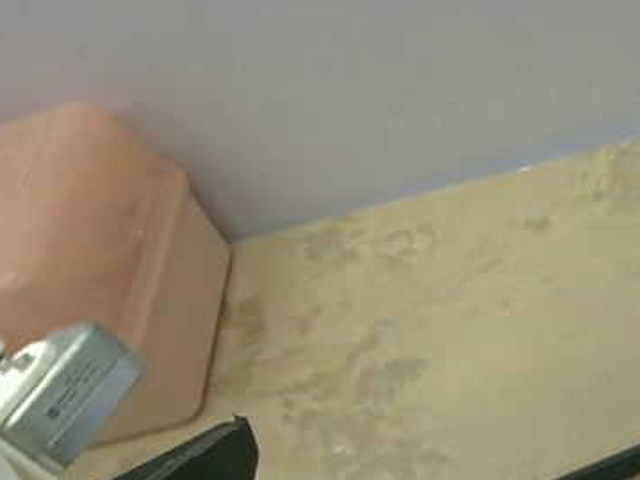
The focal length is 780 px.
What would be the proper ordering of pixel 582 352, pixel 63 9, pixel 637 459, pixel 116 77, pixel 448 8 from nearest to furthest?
pixel 637 459 < pixel 582 352 < pixel 448 8 < pixel 63 9 < pixel 116 77

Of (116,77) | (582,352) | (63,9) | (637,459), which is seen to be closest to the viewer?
(637,459)

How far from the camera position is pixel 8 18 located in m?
0.637

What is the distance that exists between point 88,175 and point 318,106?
184mm

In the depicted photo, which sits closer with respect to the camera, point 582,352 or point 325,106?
point 582,352

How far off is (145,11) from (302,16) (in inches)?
4.57

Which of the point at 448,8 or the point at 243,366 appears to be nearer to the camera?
the point at 448,8

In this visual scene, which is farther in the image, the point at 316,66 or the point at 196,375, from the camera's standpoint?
the point at 196,375

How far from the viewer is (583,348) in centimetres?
54.3

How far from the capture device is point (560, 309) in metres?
0.572

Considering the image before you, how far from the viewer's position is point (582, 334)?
1.805ft

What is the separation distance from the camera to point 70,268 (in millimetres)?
587

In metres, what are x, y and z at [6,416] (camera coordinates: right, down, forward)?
(-0.087, 0.051, 0.244)

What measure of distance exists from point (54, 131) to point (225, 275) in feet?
0.664

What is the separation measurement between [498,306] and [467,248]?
69mm

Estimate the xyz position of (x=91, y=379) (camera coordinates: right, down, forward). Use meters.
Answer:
(-0.068, 0.043, 0.259)

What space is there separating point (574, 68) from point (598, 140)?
8.3 centimetres

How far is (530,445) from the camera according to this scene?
52.1 cm

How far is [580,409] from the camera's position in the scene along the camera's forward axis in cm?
51.6

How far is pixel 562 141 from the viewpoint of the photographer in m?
0.659

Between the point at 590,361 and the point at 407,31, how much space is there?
28.7cm

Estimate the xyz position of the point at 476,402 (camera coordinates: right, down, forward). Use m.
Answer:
(0.116, 0.120, 0.562)

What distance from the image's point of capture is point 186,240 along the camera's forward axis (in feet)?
2.324
